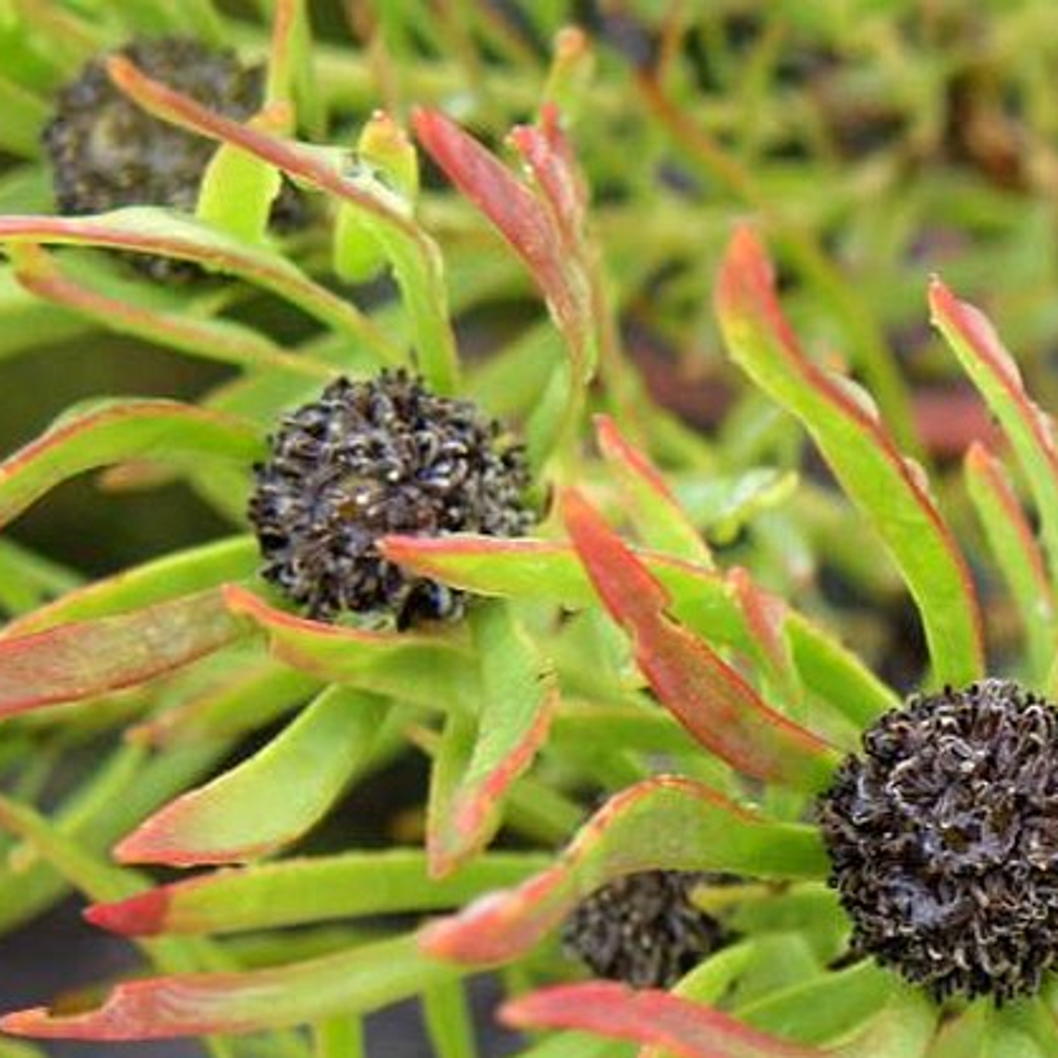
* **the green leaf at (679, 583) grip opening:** 0.3 centimeters
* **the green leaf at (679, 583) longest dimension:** 2.4 centimeters
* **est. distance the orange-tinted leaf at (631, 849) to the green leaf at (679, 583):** 1.4 centimeters
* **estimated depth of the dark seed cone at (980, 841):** 17.3 centimeters
